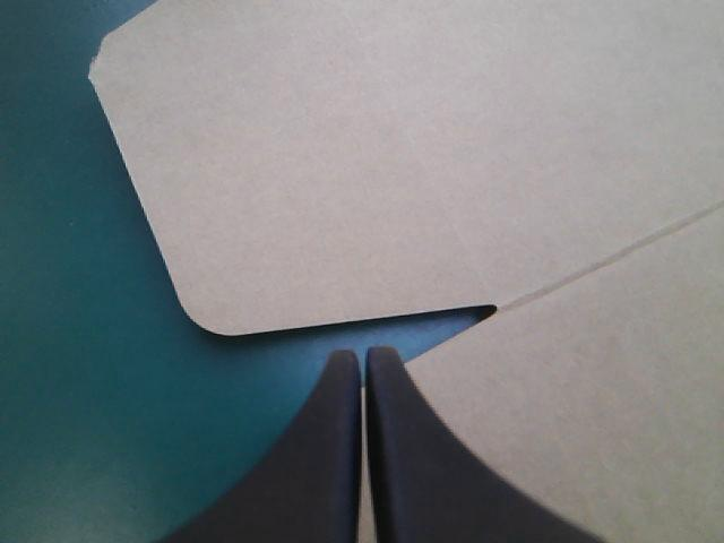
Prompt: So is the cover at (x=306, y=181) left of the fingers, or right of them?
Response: Left

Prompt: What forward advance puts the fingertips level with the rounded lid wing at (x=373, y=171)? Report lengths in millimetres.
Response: 113 millimetres

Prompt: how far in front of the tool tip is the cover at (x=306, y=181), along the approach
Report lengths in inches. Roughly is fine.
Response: 4 inches

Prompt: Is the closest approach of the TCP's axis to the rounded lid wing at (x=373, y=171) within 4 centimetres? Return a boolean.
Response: True

